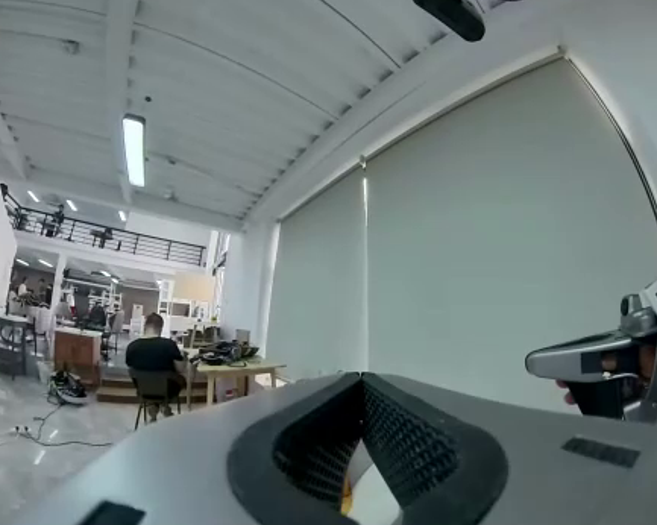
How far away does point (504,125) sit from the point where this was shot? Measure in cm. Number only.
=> 98.8
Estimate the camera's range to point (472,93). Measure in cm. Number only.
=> 112.0
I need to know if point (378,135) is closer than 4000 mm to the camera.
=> Yes.
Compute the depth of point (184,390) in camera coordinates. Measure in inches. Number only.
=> 100.6
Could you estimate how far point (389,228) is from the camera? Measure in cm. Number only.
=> 160.8
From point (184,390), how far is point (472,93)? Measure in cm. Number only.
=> 419.7
